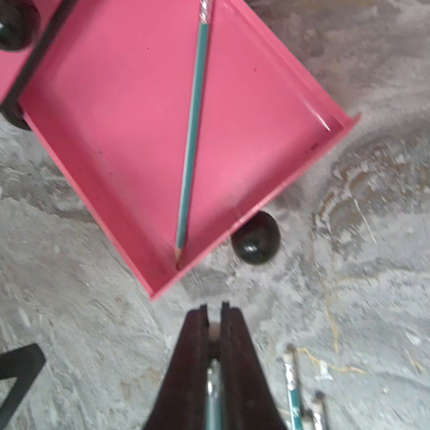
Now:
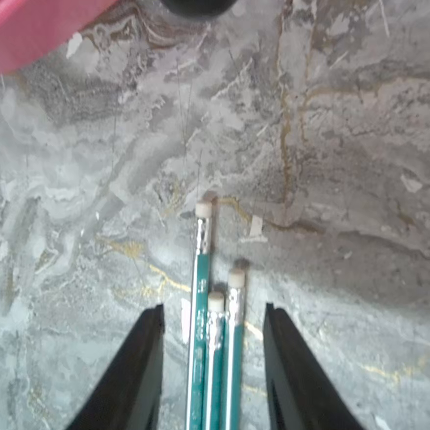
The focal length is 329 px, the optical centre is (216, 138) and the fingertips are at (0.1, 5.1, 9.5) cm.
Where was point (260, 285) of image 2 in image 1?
[335, 411]
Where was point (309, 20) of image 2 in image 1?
[327, 233]
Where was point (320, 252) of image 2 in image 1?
[367, 387]
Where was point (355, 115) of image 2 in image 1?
[368, 293]
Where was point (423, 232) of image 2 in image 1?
out of view
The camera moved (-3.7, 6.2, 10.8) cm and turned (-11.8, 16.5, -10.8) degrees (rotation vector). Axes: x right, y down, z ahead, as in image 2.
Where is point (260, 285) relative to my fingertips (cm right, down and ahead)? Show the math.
In image 1: (335, 411)
Lens distortion: small
Corrected for the turn = (335, 411) rotated by (11.8, -16.5, 10.8) degrees = (189, 311)
Shift in x = 189 - 260 = -71 px
Pixels from centre = 189 - 216 = -27 px
Depth = (focal length × move right - pixels from centre × move ahead) / shift = (329 × (-3.7) - (-27) × 10.8) / (-71) = (-1217.3 - (-291.6)) / (-71) = -925.7 / (-71) = 13.0 cm
Right of the camera ≈ 1.7 cm
Down from the camera ≈ 5.5 cm
Offset = (right, down, depth) - fingertips = (1.7, 5.5, 13.0) - (0.1, 5.1, 9.5) = (1.6, 0.4, 3.5) cm
Would closing now pinch that exact spot? no
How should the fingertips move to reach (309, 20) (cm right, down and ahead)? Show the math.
In image 1: (327, 233)
Lens distortion: small, but non-square pixels can throw off triangulation
Depth by eye ≈ 13.0 cm
Right of the camera ≈ 3.7 cm
Down from the camera ≈ -4.4 cm
Offset = (right, down, depth) - fingertips = (3.7, -4.4, 13.0) - (0.1, 5.1, 9.5) = (3.6, -9.5, 3.5) cm
Would closing now pinch that exact spot? no
